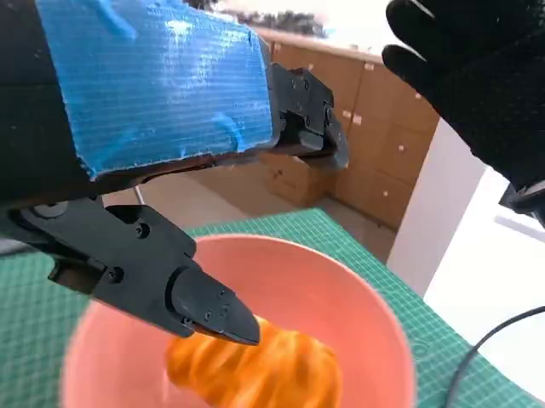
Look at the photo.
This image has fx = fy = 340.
Q1. What distance is point (404,332) from the camera at in feet?
A1. 1.1 feet

Q2. Point (374,388) closer than 0.4 feet to the lens? (yes/no)
A2. no

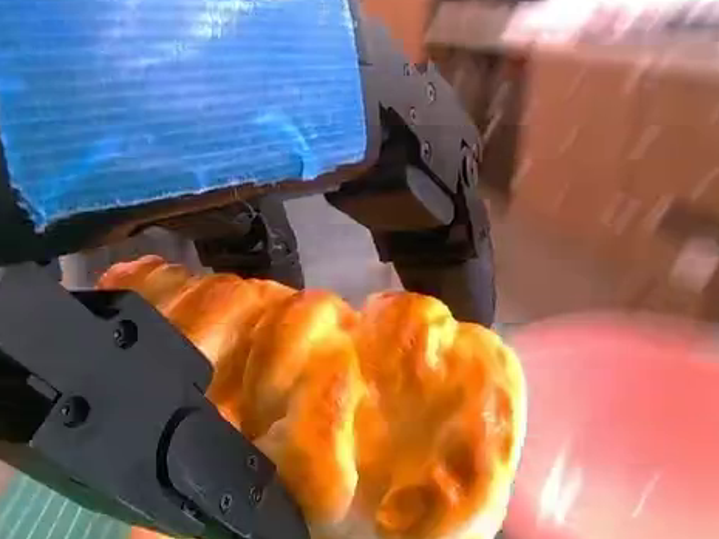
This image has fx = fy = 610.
Q3. What distance is point (648,292) from the camera at in feet?
A3. 6.2 feet

Q4. Point (704,10) closer than 3 feet to the lens? (yes/no)
A4. no

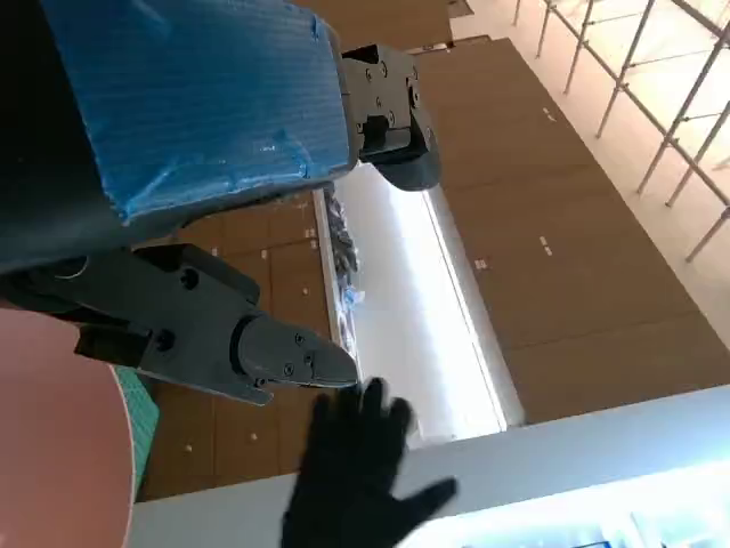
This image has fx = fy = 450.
Q5. What distance is point (435,459) from the camera at in feet?
A5. 3.1 feet

Q6. Point (659,175) closer than 4 feet to the lens? (yes/no)
A6. no

